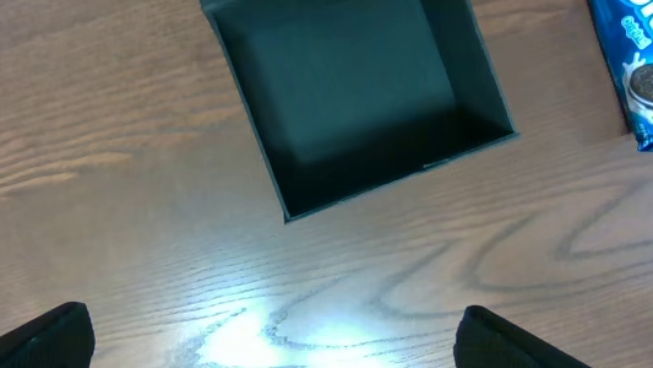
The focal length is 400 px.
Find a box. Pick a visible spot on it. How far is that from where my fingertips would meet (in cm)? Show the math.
Where the fingertips would meet: at (267, 325), depth ≈ 9.5 cm
Box: at (351, 41), depth ≈ 38.9 cm
Forward = object depth − fingertip depth = 38.9 − 9.5 = 29.4 cm
Right of the fingertips ≈ 7.9 cm
Down from the fingertips ≈ -17.4 cm
Total distance = √(forward² + right² + down²) = √(29.4² + 7.9² + (-17.4)²) = 35.1 cm
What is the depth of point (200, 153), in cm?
39.9
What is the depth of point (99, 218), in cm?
40.5
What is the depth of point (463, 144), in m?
0.392
